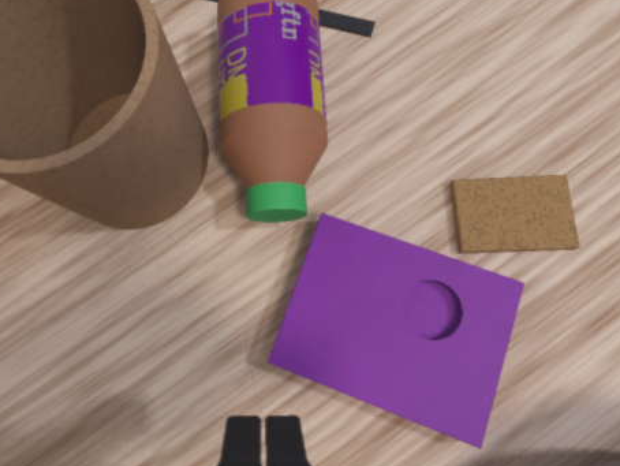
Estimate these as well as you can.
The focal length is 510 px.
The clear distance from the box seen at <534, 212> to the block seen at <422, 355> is 0.8 cm.
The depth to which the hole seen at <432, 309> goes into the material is 0.8 cm.
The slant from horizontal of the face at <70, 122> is 88 degrees.
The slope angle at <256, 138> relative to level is 36 degrees.
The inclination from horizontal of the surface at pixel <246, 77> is 22 degrees.
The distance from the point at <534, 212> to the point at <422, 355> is 9.6 cm.
